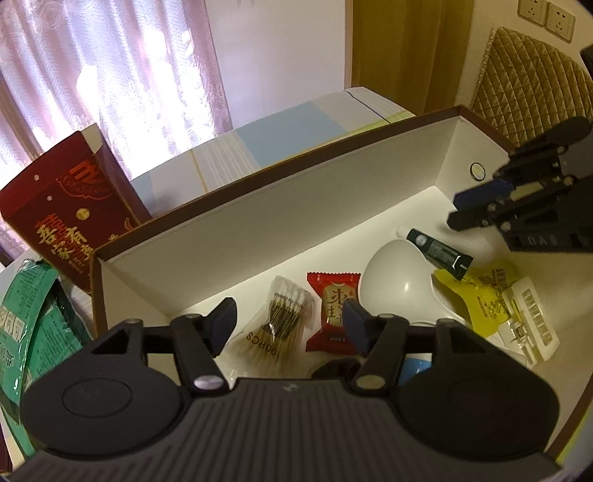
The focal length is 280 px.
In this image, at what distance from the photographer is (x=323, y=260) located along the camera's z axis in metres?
0.26

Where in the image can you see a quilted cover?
(530,85)

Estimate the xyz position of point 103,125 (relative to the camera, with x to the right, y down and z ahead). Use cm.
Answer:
(-81.0, -47.9, 92.9)

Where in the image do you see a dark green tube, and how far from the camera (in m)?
[439, 250], 0.231 m

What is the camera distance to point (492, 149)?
0.665 ft

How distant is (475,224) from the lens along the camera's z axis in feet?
0.58

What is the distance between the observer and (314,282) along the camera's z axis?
8.84 inches

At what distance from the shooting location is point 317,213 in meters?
0.23

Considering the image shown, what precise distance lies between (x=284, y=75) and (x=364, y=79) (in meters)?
0.27

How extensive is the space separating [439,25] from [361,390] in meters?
0.75

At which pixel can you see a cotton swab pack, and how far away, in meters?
(274, 319), 0.200 meters

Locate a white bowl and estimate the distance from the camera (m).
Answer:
(393, 282), 0.219 m

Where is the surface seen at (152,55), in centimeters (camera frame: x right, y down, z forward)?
(-55.6, -73.1, 83.9)

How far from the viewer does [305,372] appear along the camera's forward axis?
0.644 feet

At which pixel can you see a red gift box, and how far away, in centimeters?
(74,208), 17.0 centimeters

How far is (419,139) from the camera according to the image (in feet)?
0.71

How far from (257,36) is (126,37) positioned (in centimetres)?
57.5

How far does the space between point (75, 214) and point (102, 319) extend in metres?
0.11

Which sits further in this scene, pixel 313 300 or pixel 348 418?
pixel 313 300

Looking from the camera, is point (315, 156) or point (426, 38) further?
point (426, 38)

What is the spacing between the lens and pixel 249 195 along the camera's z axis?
0.18 meters

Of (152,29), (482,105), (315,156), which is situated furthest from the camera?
(152,29)

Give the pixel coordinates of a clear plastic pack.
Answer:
[530, 319]
